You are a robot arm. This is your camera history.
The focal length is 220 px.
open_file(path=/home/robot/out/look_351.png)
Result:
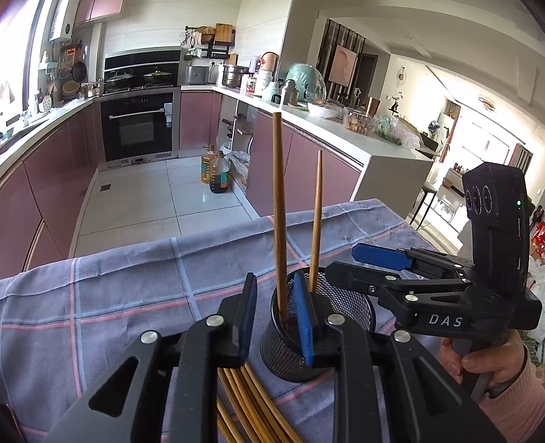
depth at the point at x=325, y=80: 293 cm
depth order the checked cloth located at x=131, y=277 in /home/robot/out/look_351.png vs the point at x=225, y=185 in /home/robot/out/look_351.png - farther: the point at x=225, y=185 in /home/robot/out/look_351.png
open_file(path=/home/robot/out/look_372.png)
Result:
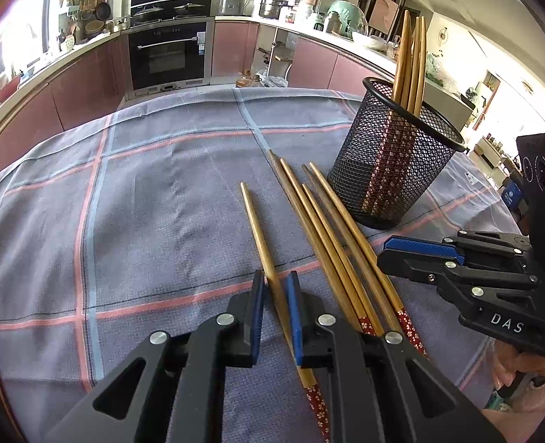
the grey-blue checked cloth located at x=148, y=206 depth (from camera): 14 cm
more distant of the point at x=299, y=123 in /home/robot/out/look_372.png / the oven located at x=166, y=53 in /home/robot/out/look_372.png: the oven located at x=166, y=53 in /home/robot/out/look_372.png
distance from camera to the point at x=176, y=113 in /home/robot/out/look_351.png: 185 cm
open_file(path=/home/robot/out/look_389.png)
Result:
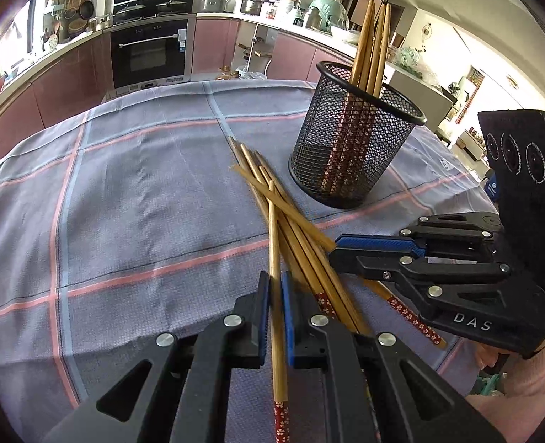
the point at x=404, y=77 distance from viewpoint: 50 cm
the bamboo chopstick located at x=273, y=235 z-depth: 14 cm
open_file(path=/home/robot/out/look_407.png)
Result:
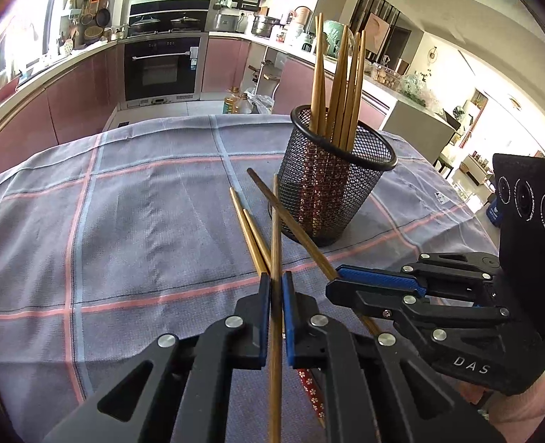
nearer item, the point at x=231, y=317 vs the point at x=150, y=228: the point at x=231, y=317
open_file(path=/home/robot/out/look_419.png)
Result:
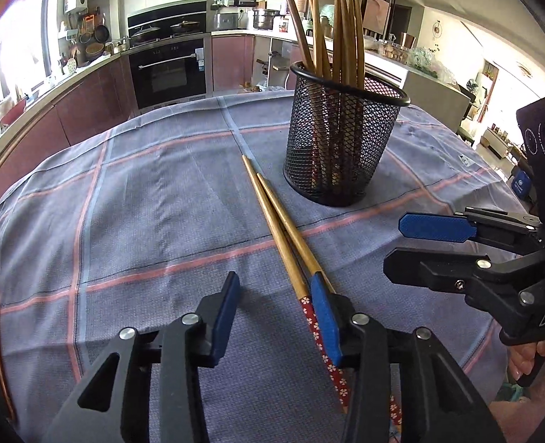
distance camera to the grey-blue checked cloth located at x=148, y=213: 15 cm
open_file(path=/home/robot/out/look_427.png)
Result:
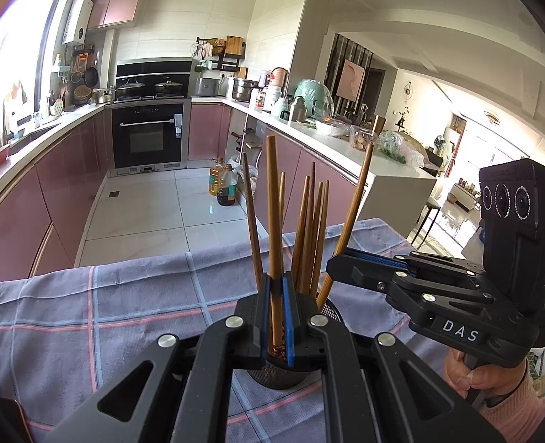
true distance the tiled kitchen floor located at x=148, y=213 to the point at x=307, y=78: 170 cm
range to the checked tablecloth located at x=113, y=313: 22 cm
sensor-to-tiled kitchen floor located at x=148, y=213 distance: 154 cm
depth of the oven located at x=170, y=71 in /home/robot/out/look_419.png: 161 cm
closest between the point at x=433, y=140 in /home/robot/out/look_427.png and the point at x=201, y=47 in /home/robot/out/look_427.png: the point at x=201, y=47 in /home/robot/out/look_427.png
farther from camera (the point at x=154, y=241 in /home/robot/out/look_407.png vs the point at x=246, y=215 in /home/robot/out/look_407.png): the point at x=246, y=215 in /home/robot/out/look_407.png
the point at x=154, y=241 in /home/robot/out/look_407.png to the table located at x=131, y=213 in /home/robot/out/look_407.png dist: 4 cm
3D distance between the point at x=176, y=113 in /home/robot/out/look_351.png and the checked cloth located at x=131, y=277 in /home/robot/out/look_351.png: 212 cm
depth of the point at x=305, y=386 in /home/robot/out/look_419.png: 9 cm
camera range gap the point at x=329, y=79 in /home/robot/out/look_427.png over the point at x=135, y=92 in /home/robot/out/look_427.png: 127 cm
